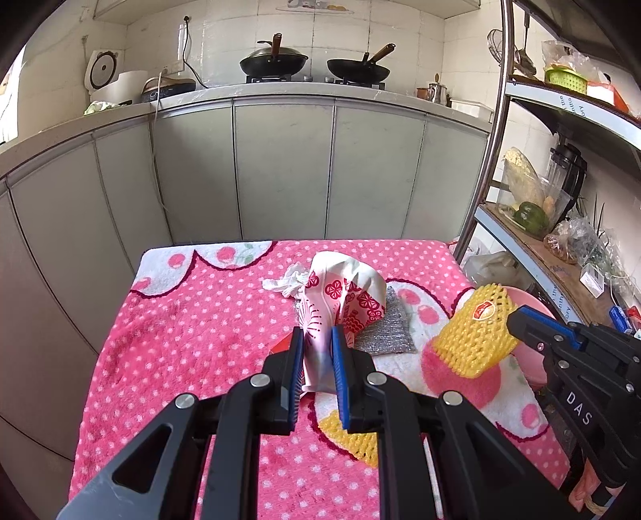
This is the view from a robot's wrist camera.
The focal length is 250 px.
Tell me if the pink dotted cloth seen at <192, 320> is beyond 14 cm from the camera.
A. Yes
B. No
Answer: A. Yes
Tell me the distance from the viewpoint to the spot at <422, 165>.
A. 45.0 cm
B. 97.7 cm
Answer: B. 97.7 cm
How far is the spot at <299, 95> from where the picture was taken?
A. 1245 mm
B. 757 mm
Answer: B. 757 mm
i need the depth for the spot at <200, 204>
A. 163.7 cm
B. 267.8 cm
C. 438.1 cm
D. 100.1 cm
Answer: D. 100.1 cm
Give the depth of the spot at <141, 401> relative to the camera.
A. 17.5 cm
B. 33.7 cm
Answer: A. 17.5 cm
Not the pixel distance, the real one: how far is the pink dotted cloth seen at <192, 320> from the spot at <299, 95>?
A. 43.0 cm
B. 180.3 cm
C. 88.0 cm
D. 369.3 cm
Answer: C. 88.0 cm
